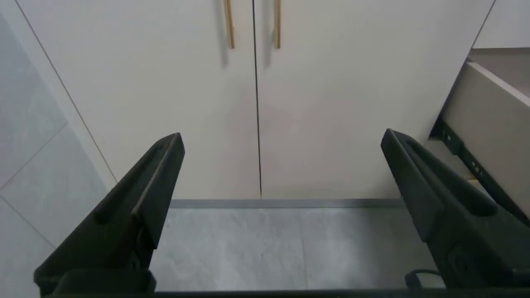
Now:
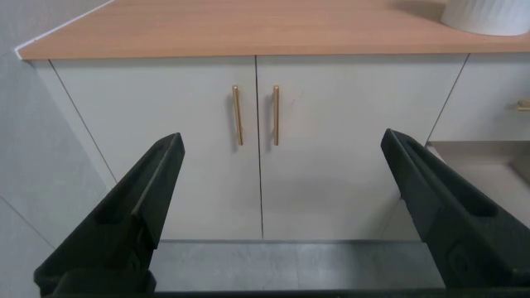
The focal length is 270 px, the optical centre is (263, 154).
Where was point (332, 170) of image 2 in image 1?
[346, 96]
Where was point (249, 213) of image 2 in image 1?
[245, 161]
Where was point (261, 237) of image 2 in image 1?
[259, 196]
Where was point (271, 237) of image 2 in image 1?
[270, 196]
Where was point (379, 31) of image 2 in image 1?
out of view
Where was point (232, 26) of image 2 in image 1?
out of view
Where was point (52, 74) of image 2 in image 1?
out of view
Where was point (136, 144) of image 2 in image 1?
[101, 56]
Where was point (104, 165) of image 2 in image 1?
[65, 91]
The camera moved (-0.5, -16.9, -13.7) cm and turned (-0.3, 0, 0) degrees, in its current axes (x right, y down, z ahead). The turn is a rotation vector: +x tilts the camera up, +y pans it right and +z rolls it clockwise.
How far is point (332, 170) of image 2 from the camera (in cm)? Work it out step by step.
Match in image 1: (346, 96)
Lens distortion: small
With the camera's turn undone = (346, 96) rotated by (0.3, 0, 0) degrees = (346, 95)
Shift in y = 95 - 170 = -75 px
Pixels from centre = 95 - 154 = -59 px
Depth = (focal length * move down - pixels from centre * move ahead) / shift = (270 * (-16.9) - (-59) * (-13.7)) / (-75) = (-4563 - 808.3) / (-75) = -5371.3 / (-75) = 71.6 cm
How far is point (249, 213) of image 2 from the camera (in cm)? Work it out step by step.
Match in image 1: (245, 161)
Lens distortion: small
With the camera's turn undone = (245, 161) rotated by (0.3, 0, 0) degrees = (245, 160)
Shift in y = 160 - 213 = -53 px
Pixels from centre = 160 - 154 = 6 px
Depth = (focal length * move down - pixels from centre * move ahead) / shift = (270 * (-16.9) - 6 * (-13.7)) / (-53) = (-4563 - (-82.2)) / (-53) = -4480.8 / (-53) = 84.5 cm
